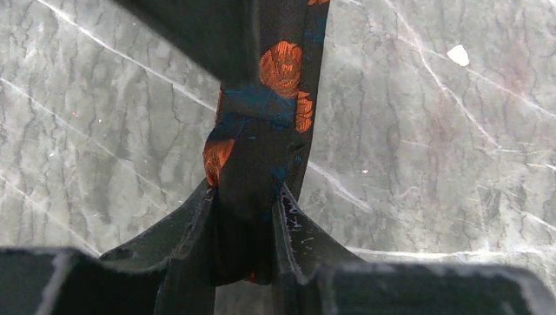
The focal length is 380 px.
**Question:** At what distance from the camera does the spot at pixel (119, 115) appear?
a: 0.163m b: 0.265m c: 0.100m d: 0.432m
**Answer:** a

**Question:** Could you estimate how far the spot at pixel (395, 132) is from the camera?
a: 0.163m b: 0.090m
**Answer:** a

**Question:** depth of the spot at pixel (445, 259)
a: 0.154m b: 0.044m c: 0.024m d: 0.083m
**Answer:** a

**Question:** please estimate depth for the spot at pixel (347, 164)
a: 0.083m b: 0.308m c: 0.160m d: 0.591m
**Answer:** c

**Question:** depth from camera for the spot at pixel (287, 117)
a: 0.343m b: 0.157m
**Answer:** b

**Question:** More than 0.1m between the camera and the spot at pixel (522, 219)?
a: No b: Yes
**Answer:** b

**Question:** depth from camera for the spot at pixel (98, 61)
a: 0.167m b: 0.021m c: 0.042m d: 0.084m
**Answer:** a

